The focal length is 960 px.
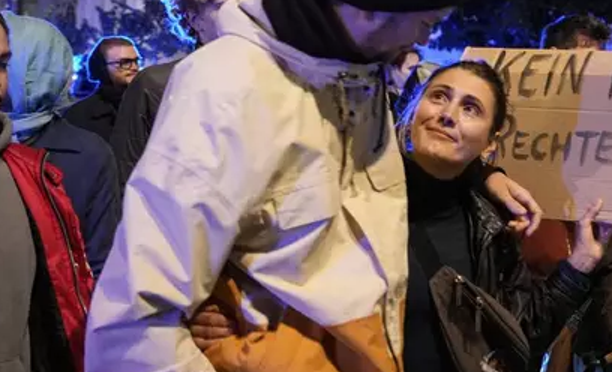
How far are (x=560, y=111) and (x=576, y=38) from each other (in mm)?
1068

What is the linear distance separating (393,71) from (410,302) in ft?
2.83

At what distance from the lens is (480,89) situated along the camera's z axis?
2.69 meters

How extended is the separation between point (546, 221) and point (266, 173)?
6.09 ft

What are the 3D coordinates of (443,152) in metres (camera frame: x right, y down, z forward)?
(0.38, -0.09, 2.63)

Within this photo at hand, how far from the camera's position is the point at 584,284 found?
274 centimetres

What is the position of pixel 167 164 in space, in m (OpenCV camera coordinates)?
(-0.25, -0.04, 1.72)

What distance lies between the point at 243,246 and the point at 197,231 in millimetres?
170

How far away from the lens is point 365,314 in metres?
1.87

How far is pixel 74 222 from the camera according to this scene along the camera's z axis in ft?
8.45

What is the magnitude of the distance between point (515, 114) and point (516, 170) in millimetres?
198

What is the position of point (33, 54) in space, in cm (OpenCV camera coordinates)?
(-96, -46, 346)

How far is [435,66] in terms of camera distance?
10.2ft

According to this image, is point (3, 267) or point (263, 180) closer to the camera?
point (263, 180)

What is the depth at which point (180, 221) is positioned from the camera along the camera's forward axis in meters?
1.70

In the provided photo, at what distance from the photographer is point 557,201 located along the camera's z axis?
3.23m

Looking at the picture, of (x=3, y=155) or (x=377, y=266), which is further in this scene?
(x=3, y=155)

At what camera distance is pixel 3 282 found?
241 cm

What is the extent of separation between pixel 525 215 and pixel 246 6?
1135mm

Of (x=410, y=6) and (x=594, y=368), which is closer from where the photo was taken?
(x=410, y=6)

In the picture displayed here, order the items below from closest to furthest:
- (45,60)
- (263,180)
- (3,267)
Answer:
(263,180)
(3,267)
(45,60)

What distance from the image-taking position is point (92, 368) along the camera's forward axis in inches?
70.2

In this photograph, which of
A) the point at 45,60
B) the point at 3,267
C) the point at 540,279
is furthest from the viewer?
the point at 45,60
